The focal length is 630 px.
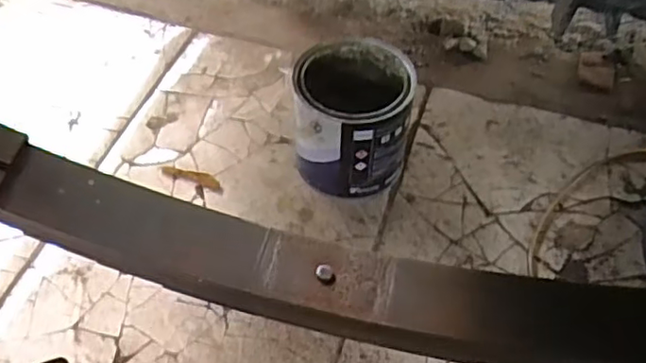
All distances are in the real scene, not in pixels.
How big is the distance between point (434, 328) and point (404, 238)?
0.324 m

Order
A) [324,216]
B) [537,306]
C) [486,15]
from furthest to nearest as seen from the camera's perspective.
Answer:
[486,15]
[324,216]
[537,306]

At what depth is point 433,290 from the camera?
1.569 feet

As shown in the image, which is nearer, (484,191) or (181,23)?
(484,191)

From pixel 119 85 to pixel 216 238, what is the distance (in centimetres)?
52.6

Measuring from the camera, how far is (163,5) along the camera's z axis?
103.4 cm

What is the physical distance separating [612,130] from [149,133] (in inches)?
25.23

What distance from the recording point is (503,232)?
2.612 ft

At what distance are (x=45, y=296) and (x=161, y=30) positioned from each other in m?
0.459

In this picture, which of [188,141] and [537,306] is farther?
[188,141]

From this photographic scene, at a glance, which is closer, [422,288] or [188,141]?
[422,288]

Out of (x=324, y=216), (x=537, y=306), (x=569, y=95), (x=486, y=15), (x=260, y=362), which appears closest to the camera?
(x=537, y=306)

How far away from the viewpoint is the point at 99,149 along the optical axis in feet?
2.904

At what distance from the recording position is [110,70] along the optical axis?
952 mm

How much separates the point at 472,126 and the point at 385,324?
1.593 ft

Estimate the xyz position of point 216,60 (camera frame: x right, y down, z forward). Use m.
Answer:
(-0.164, -0.186, 0.975)

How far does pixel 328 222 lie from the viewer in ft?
2.654

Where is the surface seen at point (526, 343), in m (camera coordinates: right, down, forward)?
(0.150, 0.120, 0.467)

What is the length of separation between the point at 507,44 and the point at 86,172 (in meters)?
0.701

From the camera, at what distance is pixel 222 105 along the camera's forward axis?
0.921 meters

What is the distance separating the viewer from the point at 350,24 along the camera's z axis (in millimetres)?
1008

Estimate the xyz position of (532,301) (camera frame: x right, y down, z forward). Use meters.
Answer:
(0.155, 0.088, 0.467)

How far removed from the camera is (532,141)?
2.852ft
